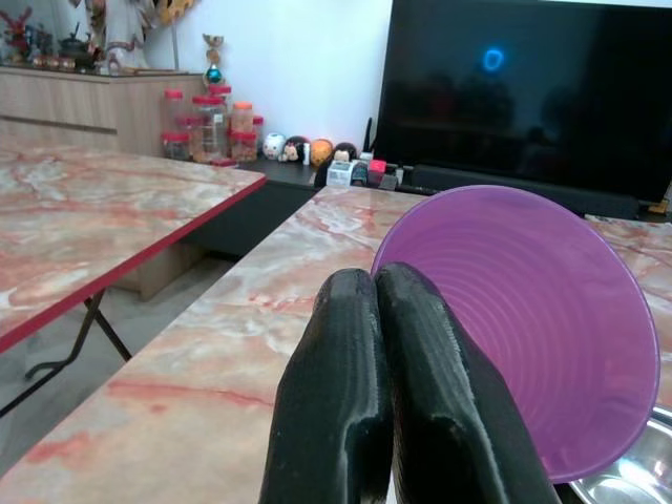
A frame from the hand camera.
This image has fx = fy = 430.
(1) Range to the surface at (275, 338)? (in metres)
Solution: Around 0.477 metres.
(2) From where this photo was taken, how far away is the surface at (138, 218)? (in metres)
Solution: Around 0.771 metres.
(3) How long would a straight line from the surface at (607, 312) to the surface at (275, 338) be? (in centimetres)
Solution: Around 38.3 centimetres.
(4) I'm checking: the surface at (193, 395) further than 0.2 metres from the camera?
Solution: Yes.
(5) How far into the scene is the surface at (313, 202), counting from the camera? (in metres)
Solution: Around 0.930 metres.
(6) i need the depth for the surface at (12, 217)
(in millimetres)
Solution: Around 735 millimetres.
